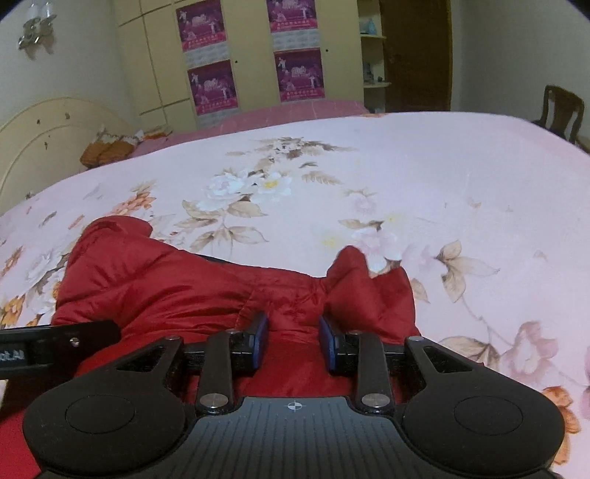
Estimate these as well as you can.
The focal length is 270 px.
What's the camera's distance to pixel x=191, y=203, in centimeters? Around 28.3 cm
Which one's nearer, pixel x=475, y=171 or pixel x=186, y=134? Pixel x=475, y=171
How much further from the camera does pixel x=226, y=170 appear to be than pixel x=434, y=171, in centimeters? Around 4.5 cm
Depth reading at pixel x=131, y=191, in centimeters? Around 35.4 cm
